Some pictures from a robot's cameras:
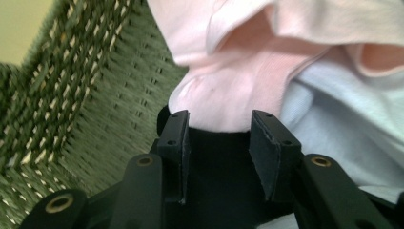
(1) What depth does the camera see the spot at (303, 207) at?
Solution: about 66 mm
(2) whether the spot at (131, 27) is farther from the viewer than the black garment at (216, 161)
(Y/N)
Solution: Y
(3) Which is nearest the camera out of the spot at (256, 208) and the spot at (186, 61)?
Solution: the spot at (256, 208)
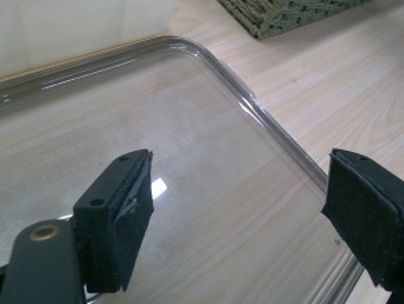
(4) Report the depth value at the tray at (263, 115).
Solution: about 218 mm
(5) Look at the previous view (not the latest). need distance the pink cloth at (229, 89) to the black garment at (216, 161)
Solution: about 49 mm
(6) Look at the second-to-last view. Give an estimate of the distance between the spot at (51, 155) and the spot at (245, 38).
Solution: about 199 mm
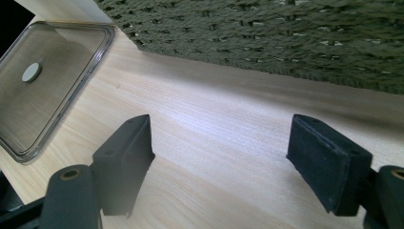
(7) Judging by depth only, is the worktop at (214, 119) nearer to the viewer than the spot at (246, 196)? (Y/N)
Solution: N
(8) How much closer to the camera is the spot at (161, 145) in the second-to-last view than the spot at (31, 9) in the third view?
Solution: 207 mm
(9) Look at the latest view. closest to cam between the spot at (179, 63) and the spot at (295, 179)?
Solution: the spot at (295, 179)
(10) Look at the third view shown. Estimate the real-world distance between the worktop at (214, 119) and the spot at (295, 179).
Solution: about 69 mm
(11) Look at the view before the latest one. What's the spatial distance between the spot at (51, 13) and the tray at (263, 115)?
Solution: about 144 mm
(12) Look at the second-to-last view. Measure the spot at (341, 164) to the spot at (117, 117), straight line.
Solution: about 132 mm
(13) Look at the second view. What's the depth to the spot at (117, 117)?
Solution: about 180 mm
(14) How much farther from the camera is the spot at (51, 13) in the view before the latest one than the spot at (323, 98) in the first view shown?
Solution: 32 mm
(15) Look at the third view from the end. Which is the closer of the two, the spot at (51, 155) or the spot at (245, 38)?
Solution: the spot at (245, 38)
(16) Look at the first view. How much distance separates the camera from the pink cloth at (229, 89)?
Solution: about 135 mm
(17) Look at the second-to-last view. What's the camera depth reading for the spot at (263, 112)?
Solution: about 219 mm
